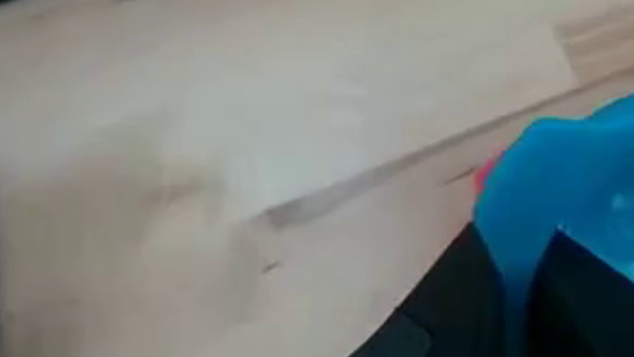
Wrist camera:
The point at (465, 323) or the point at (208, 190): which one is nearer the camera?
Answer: point at (465, 323)
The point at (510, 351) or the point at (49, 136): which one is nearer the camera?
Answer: point at (510, 351)
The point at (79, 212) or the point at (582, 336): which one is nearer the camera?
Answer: point at (582, 336)
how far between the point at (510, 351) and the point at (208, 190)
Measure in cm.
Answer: 16.0
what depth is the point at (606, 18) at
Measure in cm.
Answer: 23.6
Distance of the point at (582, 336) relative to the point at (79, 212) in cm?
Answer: 19.8
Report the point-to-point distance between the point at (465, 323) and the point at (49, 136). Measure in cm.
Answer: 20.3
